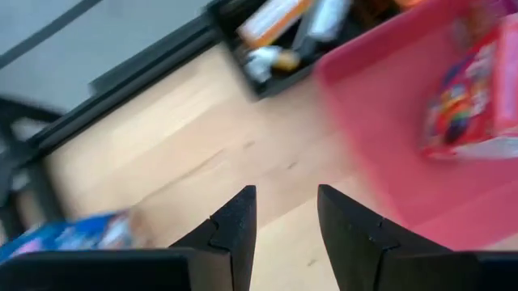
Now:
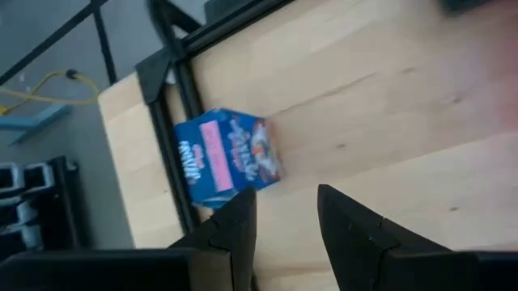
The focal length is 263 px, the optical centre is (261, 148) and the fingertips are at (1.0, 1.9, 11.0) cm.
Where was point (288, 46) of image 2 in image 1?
[144, 133]
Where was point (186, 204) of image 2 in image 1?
out of view
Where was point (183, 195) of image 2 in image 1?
out of view
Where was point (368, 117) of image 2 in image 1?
[224, 191]
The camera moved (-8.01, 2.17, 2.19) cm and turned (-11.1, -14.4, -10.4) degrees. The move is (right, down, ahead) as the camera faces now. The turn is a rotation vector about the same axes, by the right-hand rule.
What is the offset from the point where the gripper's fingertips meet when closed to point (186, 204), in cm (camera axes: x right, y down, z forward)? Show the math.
In image 1: out of view, so can't triangulate
Depth by eye ≈ 34.2 cm
Right of the camera = (x − centre x) × depth ÷ focal length = (186 − 261) × 34.2 ÷ 263 = -9.8 cm
Down from the camera = (y − centre y) × depth ÷ focal length = (204 − 148) × 34.2 ÷ 263 = 7.3 cm
From the fingertips = (right, down, depth) − fingertips = (-9.8, 7.3, 34.2) − (1.0, 1.9, 11.0) = (-10.8, 5.4, 23.2) cm
Would closing now pinch that exact spot? no
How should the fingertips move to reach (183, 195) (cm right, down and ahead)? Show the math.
In image 1: out of view, so can't triangulate
Depth by eye ≈ 34.3 cm
Right of the camera = (x − centre x) × depth ÷ focal length = (183 − 261) × 34.3 ÷ 263 = -10.2 cm
Down from the camera = (y − centre y) × depth ÷ focal length = (195 − 148) × 34.3 ÷ 263 = 6.1 cm
From the fingertips = (right, down, depth) − fingertips = (-10.2, 6.1, 34.3) − (1.0, 1.9, 11.0) = (-11.2, 4.2, 23.3) cm
Would closing now pinch that exact spot? no
